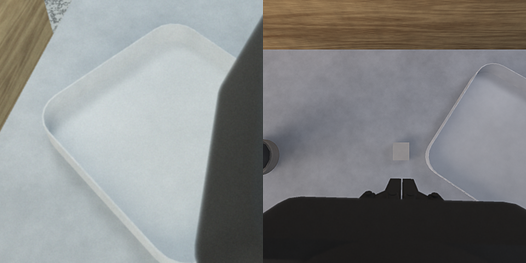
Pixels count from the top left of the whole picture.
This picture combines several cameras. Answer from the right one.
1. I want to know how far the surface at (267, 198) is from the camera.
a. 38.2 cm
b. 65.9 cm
a
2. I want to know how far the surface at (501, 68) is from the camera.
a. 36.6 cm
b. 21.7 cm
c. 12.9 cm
a
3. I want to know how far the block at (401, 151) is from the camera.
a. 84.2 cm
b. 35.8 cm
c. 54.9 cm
b
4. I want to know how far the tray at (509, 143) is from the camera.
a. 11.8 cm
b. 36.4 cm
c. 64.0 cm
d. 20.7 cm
b
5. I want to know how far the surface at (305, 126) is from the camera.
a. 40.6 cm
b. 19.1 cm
a
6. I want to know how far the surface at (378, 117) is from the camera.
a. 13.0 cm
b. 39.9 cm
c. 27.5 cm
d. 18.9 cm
b
